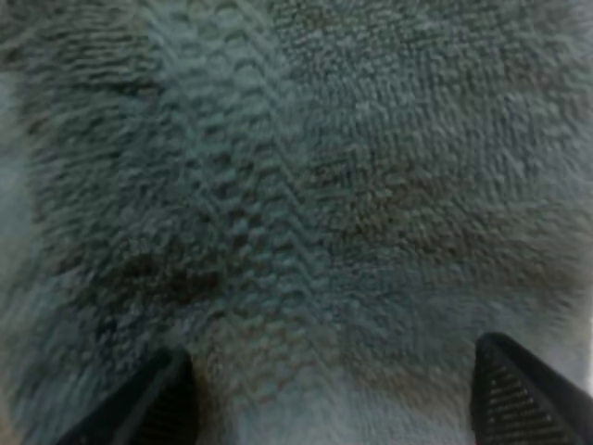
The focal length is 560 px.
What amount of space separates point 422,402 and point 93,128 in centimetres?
8.1

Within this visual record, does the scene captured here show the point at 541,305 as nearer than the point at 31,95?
No

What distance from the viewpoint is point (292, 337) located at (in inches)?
4.25

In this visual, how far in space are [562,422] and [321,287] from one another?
0.048 meters

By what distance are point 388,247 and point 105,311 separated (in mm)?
58

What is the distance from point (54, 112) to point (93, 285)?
3.0 centimetres

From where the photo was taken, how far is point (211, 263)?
103 mm

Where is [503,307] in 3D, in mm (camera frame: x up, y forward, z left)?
(-15, 115, -39)

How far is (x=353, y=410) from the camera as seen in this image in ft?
0.367

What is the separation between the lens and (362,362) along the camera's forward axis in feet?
0.366

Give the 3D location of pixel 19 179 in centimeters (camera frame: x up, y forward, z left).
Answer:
(0.9, 9.3, 4.7)

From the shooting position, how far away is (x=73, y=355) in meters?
0.098

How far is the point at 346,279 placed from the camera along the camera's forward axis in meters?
0.109

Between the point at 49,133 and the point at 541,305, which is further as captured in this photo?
the point at 541,305

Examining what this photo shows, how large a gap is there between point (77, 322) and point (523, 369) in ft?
0.239

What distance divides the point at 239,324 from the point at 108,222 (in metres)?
0.029

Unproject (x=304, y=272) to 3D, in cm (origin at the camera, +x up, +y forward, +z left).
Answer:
(-0.8, 10.8, 0.1)

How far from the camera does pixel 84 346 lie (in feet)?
0.324

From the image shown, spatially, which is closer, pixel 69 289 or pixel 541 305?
pixel 69 289

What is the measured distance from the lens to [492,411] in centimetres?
9.3

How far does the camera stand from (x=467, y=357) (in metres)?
0.114
